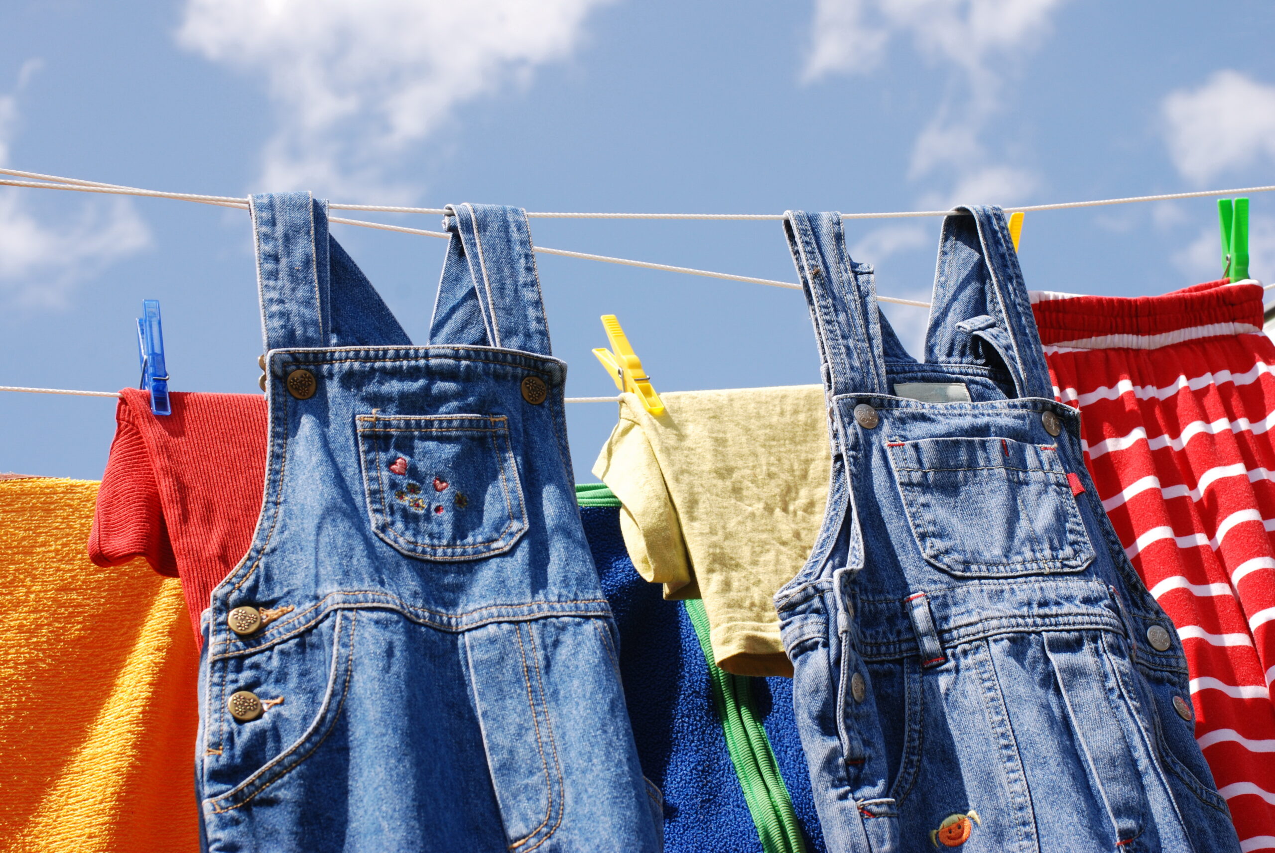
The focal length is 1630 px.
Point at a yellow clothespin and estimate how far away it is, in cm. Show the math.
Location: (626, 366)
Opposite edges: (602, 316), (656, 414)
Apparent size = sqrt((656 - 602)**2 + (414 - 316)**2) = 112 px
Physical size ~ 7.8 cm
Distance = focal length * physical size / apparent size = 1630 * 7.8 / 112 = 113.5 cm
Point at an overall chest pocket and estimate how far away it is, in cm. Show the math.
Location: (989, 507)
Opposite edges: (890, 461), (1091, 548)
Apparent size = sqrt((1091 - 890)**2 + (548 - 461)**2) = 219 px
Physical size ~ 14.0 cm
Distance = focal length * physical size / apparent size = 1630 * 14.0 / 219 = 104.2 cm
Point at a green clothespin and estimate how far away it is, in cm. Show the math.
Location: (1234, 238)
Opposite edges: (1229, 199), (1235, 280)
Apparent size = sqrt((1235 - 1229)**2 + (280 - 199)**2) = 81 px
Physical size ~ 6.4 cm
Distance = focal length * physical size / apparent size = 1630 * 6.4 / 81 = 128.8 cm
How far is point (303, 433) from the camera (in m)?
0.947
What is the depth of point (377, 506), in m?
0.941
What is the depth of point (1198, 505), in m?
1.181
